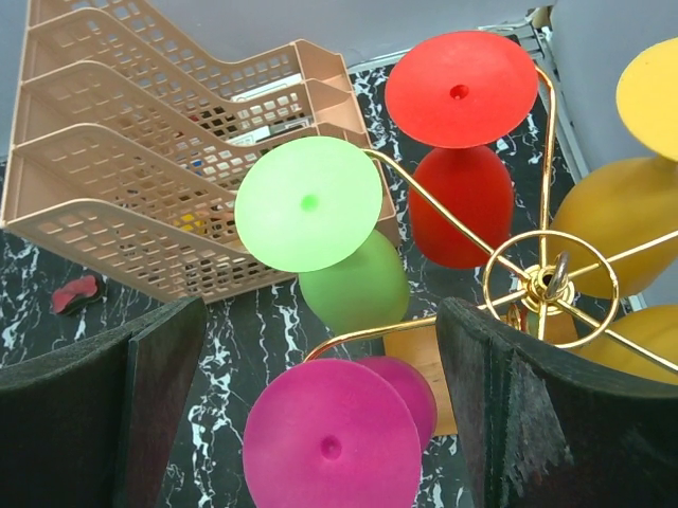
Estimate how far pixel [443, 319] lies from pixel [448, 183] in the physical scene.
I get 14.7 cm.
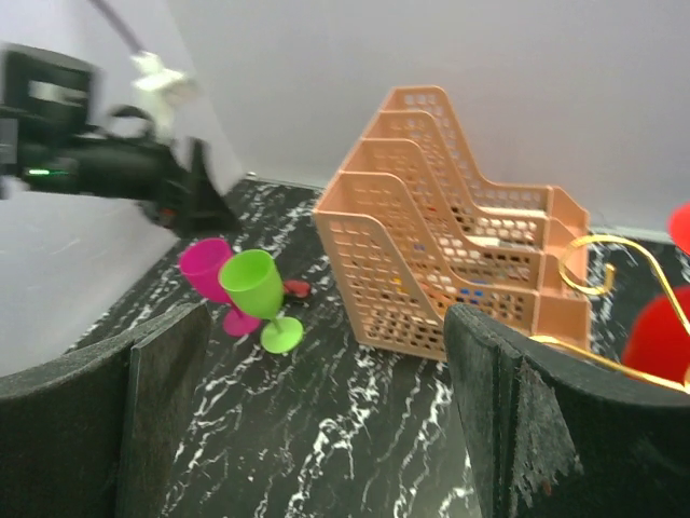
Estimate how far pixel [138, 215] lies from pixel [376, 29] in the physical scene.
I get 63.2 cm.
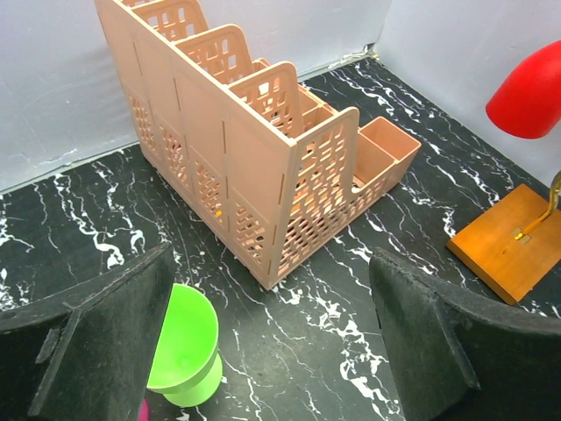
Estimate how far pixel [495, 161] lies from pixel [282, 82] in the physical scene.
I get 53.0 cm.
